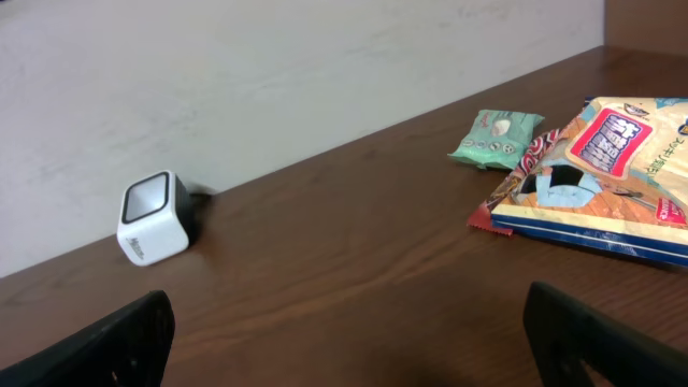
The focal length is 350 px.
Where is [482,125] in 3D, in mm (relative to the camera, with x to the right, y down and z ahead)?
(178, -84, 438)

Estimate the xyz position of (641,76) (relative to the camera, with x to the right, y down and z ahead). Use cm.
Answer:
(40.6, -15.6, 46.7)

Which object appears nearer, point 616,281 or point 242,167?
point 616,281

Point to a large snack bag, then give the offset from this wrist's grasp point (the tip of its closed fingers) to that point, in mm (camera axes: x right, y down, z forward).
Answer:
(602,176), offset (209, -47, 180)

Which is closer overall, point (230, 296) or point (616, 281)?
point (616, 281)

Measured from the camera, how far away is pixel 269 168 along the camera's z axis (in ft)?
1.999

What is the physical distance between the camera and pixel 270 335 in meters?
0.316

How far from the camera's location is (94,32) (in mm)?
480

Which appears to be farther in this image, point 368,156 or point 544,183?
point 368,156

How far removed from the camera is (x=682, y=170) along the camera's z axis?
27.1 cm

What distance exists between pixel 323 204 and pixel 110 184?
38.3cm

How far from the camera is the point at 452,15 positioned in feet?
1.769

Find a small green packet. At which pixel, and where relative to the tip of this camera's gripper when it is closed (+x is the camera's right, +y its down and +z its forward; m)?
(495,135), offset (0.184, -0.102, 0.320)

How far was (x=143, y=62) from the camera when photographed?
1.655ft

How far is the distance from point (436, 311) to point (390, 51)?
417mm

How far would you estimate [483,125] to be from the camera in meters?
0.438

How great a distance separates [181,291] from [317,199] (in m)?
0.206

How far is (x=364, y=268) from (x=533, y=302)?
260 mm

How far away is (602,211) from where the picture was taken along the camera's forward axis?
0.848 feet
